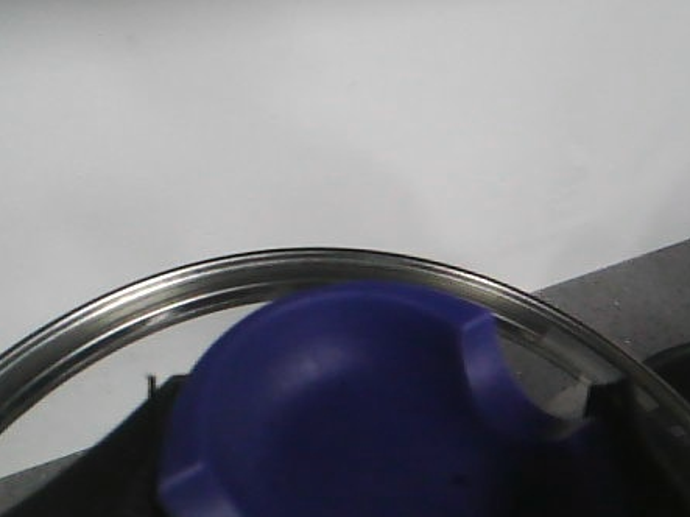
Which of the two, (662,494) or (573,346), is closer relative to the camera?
(662,494)

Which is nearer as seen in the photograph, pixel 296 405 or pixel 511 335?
pixel 296 405

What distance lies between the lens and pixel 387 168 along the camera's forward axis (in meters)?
0.427

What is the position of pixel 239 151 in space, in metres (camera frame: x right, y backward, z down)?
(-0.052, -0.380, -0.053)

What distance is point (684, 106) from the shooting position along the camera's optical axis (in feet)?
1.657

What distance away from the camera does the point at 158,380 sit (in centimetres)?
44.6

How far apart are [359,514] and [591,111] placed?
16.67 inches

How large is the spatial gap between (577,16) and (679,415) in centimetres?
31.2

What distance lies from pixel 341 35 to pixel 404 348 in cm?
28.8

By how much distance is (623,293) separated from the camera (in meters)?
0.544

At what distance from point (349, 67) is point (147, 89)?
9.8cm

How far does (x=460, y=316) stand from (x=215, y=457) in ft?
0.120

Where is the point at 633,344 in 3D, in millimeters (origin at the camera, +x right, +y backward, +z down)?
(191, -503, 57)

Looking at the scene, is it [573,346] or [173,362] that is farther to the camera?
[173,362]

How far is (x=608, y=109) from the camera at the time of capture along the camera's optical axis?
476 millimetres

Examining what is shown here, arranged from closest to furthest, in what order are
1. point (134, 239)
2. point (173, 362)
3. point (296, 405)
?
1. point (296, 405)
2. point (134, 239)
3. point (173, 362)

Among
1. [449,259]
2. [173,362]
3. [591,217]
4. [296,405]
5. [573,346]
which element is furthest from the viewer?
[591,217]

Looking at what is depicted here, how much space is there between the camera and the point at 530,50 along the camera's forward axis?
16.62 inches

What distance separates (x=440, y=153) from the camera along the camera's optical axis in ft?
1.435

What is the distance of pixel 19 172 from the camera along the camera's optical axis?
0.340 meters

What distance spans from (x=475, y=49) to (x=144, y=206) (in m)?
0.191

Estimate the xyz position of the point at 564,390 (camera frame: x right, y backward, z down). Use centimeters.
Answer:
(5.4, -18.9, 3.2)

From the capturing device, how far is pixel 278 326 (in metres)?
0.106
